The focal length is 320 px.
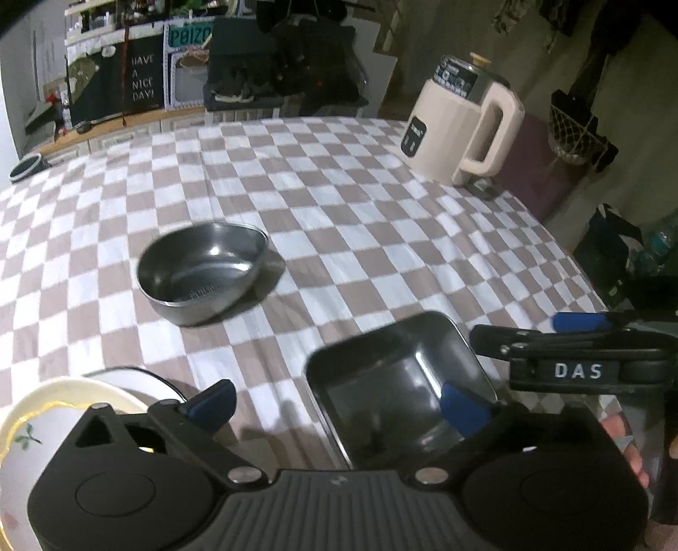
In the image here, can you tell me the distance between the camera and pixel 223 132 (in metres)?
0.425

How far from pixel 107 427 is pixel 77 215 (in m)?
0.356

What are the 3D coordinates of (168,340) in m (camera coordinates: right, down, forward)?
(-0.139, 0.025, 0.233)

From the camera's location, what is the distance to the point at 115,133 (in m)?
1.287

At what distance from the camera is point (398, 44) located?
5.515 feet

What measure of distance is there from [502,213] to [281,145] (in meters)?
0.380

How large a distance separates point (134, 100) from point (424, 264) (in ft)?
6.406

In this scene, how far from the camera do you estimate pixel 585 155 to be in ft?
3.699

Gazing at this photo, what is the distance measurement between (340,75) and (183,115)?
95.4cm

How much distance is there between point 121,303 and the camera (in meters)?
0.238

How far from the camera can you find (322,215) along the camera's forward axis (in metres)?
0.357

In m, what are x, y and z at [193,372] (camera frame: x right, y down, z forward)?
(-0.112, 0.049, 0.224)

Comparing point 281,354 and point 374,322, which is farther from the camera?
point 374,322

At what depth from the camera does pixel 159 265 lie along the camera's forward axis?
240 millimetres

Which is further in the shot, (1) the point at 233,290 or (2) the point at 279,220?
(2) the point at 279,220

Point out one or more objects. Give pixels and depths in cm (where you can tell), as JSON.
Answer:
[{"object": "round steel bowl", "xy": [203, 273], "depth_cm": 26.8}, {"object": "brown-and-white checked cloth", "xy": [339, 203], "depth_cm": 37.6}, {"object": "small dark round dish", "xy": [26, 168]}, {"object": "rectangular metal tray", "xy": [393, 389]}, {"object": "cream plastic kettle-like jug", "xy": [461, 126], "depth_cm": 38.7}]

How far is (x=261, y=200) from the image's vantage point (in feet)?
1.148

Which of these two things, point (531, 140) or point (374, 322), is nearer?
point (374, 322)
